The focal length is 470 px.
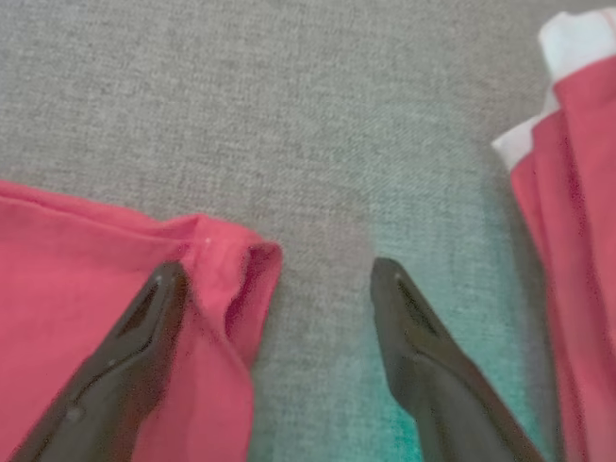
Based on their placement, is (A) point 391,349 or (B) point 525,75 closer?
(A) point 391,349

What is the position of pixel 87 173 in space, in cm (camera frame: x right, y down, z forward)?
(-5.2, -1.3, 10.5)

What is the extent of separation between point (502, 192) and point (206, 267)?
0.076m

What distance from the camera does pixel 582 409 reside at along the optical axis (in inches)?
3.31

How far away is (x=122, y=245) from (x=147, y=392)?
0.033 metres

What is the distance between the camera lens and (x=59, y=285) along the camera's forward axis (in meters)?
0.094

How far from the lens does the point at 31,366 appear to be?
3.41 inches

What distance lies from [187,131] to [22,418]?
0.236ft

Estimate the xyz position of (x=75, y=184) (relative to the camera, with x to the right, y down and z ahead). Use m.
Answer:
(-0.054, -0.011, 0.103)

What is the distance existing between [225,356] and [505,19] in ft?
0.431

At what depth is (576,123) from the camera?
0.088 metres

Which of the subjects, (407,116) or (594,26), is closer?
(594,26)

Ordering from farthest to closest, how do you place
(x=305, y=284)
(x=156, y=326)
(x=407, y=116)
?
(x=407, y=116) > (x=305, y=284) > (x=156, y=326)

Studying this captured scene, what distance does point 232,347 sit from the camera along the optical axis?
0.094 metres

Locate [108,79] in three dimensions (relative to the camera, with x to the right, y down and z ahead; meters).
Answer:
(-0.051, -0.039, 0.116)

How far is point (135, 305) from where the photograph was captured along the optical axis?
0.088 metres

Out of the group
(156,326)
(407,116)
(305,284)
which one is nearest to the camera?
(156,326)

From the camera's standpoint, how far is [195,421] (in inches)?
3.46

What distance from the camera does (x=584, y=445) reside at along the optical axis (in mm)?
84

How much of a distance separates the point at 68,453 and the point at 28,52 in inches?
4.07

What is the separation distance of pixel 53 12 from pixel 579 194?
136 mm

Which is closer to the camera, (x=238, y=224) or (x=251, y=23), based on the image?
(x=238, y=224)

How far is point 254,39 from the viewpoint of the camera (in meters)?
0.129
